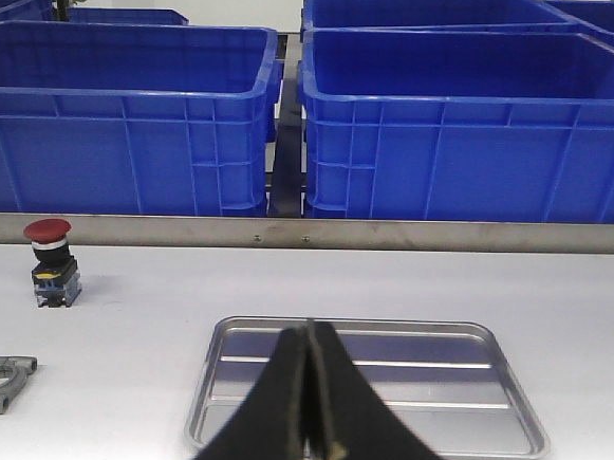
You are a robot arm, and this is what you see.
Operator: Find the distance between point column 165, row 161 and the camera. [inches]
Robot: Estimated at 21.8 in.
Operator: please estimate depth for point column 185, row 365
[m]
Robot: Point column 185, row 365 sits about 0.405 m away.
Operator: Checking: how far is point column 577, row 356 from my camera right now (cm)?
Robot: About 42.9 cm from the camera.
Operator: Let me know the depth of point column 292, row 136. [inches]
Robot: Depth: 30.4 in.
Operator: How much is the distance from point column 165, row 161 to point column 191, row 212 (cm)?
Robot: 6.7 cm
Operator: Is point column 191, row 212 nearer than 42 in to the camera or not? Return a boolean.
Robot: True
